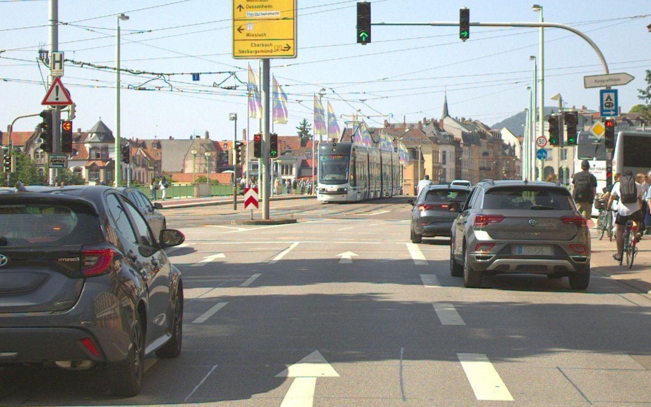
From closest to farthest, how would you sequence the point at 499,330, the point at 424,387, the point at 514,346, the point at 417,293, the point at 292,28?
the point at 424,387 → the point at 514,346 → the point at 499,330 → the point at 417,293 → the point at 292,28

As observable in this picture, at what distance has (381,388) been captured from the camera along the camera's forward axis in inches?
453

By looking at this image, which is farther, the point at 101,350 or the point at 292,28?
the point at 292,28

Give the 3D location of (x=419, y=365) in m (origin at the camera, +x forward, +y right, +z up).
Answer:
(12.88, 0.75, -1.29)

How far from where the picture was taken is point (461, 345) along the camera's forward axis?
14.6 m

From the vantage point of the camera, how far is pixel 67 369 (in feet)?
34.3

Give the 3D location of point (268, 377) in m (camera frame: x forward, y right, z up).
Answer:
(12.21, -0.43, -1.31)

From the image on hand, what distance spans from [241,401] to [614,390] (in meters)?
2.73

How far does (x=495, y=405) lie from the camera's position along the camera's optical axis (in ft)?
35.2

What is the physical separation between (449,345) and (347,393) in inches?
138

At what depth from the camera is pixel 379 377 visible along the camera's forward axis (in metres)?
12.2

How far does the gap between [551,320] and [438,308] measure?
1.93 metres

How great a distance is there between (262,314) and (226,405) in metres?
7.43

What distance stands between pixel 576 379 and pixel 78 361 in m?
4.11

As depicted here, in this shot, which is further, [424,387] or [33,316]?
[424,387]

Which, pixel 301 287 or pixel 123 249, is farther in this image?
pixel 301 287

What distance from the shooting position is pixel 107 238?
1070 centimetres

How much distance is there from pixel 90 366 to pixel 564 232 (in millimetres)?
12780

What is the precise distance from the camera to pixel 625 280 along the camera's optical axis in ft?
80.9

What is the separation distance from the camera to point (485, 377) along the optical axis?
483 inches

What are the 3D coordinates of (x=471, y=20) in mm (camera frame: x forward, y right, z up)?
(43997, 4002, 4978)

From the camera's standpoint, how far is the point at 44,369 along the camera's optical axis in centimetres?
1105

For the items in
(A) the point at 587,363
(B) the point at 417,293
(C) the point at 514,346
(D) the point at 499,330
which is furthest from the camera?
(B) the point at 417,293
